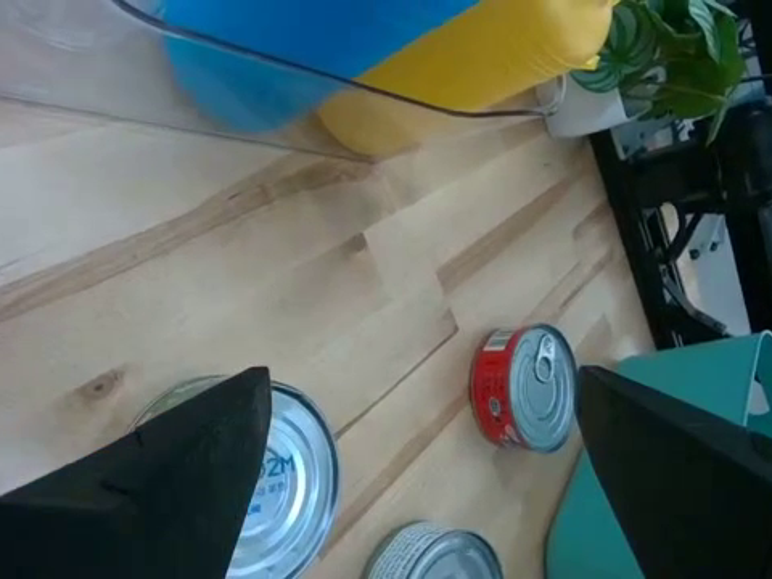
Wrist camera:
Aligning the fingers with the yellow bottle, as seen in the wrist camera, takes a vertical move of 7.8 centimetres up.
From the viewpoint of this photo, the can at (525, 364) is 33.8 centimetres away.
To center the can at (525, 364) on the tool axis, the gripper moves 8.3 centimetres right and 10.3 centimetres down.
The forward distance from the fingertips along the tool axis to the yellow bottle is 12.2 centimetres.
